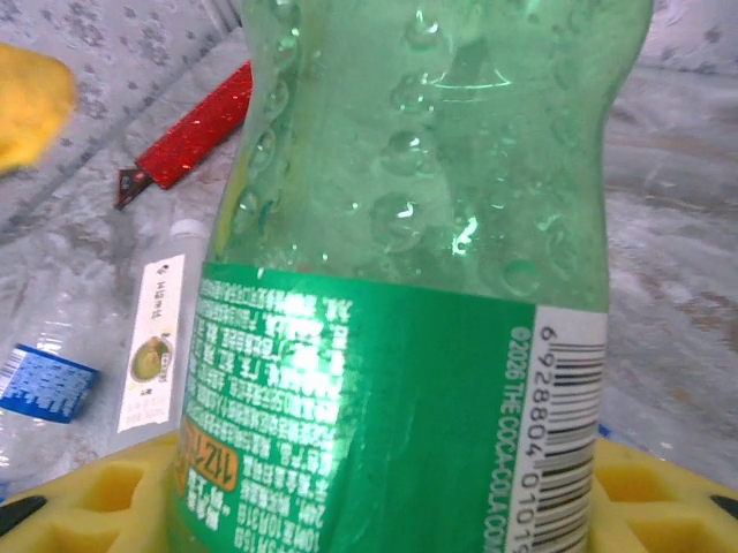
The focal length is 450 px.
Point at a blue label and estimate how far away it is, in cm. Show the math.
Pixel: (44, 386)
Edge pixels: (34, 417), (54, 356)
Size in pixels = √((54 - 34)² + (417 - 356)²) = 64 px
Actual size ≈ 4.2 cm
Depth = focal length × actual size / size in pixels = 450 × 4.2 / 64 = 29.5 cm
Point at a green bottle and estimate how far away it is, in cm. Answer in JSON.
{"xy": [398, 357], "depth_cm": 4.7}
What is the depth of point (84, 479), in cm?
6.8
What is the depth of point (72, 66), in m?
0.542
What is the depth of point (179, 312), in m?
0.293
